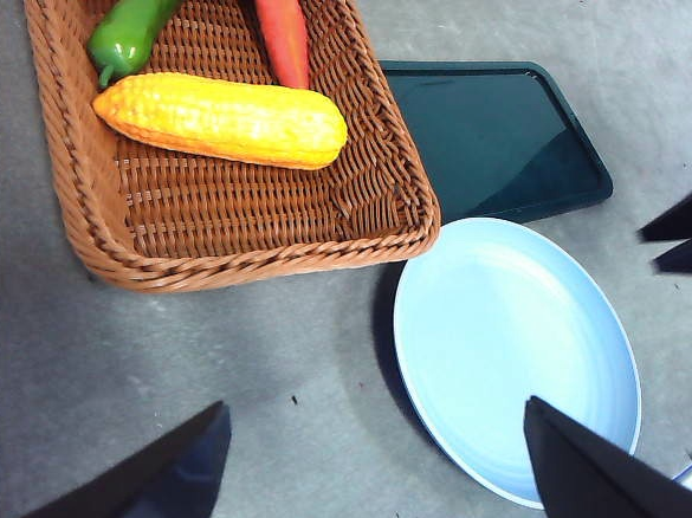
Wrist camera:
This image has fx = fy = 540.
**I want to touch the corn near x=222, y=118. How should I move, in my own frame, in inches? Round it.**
Left: 3 in, up: 2 in, forward: 8 in

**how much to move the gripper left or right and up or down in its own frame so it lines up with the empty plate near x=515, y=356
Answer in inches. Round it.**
Right: 4 in, down: 4 in

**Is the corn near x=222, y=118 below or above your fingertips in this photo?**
Above

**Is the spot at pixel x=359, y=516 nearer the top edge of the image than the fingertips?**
No

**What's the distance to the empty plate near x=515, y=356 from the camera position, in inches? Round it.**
15 in

